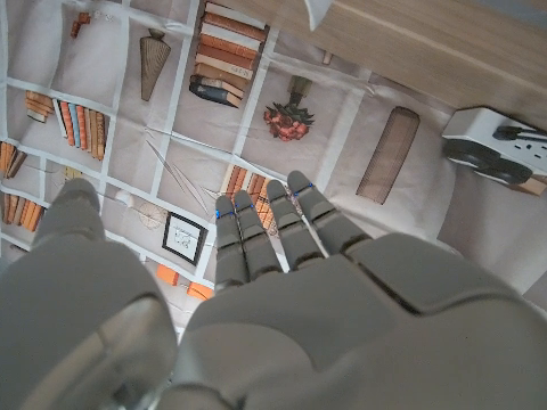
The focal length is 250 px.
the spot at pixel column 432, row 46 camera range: 34.2 cm
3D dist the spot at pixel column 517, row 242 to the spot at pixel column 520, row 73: 32.9 cm
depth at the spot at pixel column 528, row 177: 46.9 cm
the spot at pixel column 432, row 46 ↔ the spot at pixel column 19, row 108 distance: 90.4 cm
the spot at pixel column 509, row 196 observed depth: 53.3 cm
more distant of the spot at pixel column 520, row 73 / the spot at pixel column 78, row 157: The spot at pixel column 78, row 157
